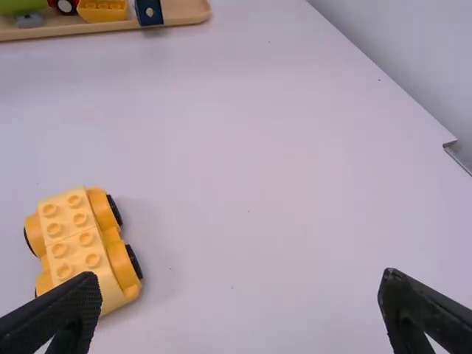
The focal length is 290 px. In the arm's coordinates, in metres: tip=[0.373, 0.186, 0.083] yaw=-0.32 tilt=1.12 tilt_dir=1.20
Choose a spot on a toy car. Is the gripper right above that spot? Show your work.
Toy car: pixel (77, 239)
Where the gripper would land: (222, 346)
Gap right in the picture ~ -0.095 m
Gap up in the picture ~ 0.051 m
Picture right, in the arm's axes = (cos(yaw), sin(yaw)) = (cos(-0.32), sin(-0.32)) = (0.949, -0.315)
Picture up, in the arm's axes = (-sin(yaw), cos(yaw)) = (0.315, 0.949)
Move = gap right * picture right + gap up * picture up = -0.095 * (0.949, -0.315) + 0.051 * (0.315, 0.949) = (-0.074, 0.078) m
New position = tip + move = (0.373, 0.186) + (-0.074, 0.078) = (0.299, 0.264) m
Distance to move = sqrt((-0.074)**2 + 0.078**2) = 0.108 m
Lined up (within 0.02 m)? 0.108 >= 0.02, so no
